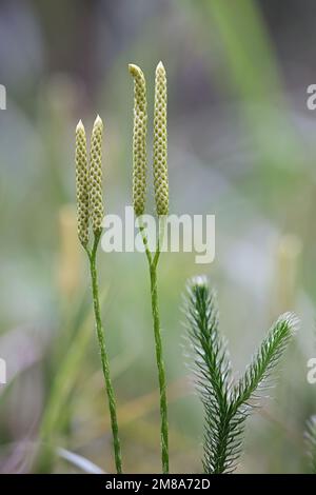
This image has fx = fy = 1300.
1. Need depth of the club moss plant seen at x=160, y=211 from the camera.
38.8 cm.
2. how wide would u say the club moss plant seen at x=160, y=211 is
0.9 cm.
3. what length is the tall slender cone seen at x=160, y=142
4.5 cm.
